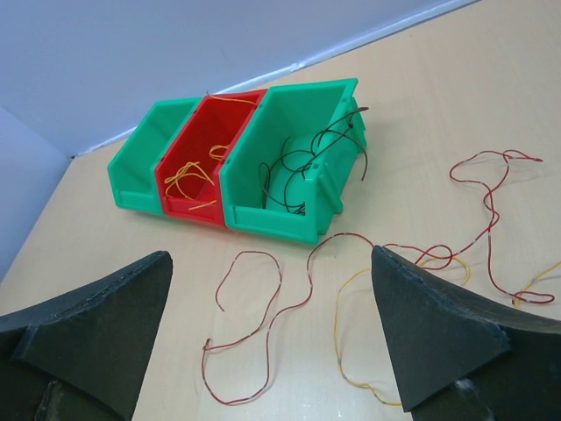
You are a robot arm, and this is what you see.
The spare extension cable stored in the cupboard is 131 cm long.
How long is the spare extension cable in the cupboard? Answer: 131 cm
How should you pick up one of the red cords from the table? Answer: Pinch it gently and lift slowly to avoid snags.
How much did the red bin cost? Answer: Can't tell from the photo.
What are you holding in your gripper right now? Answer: Nothing, it's empty.
the depth at the red bin at (203, 132)? (Unit: millimetres) Answer in a sentence. Answer: That's 498 millimetres.
I'd like to know the distance between the green bin at (131, 175) and the red bin at (203, 132). (Unit: millimetres) Answer in a sentence. Answer: It's about 144 millimetres.
